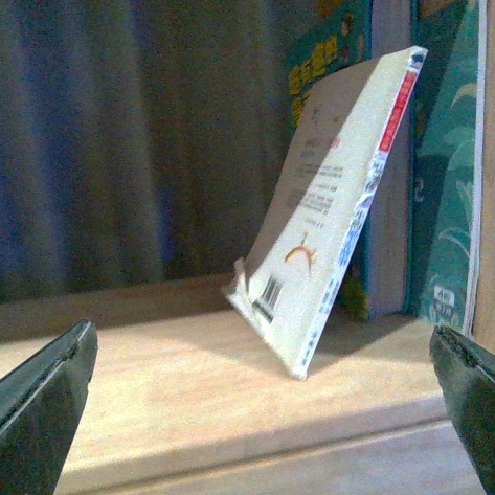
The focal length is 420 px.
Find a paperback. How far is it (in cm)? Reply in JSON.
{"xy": [336, 218], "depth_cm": 26.0}
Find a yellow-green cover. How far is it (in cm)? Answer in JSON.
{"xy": [330, 65], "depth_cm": 34.4}
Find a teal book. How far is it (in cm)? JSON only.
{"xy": [444, 182], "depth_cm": 28.2}
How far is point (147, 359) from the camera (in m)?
0.31
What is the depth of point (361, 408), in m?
0.23
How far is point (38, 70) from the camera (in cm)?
51.8
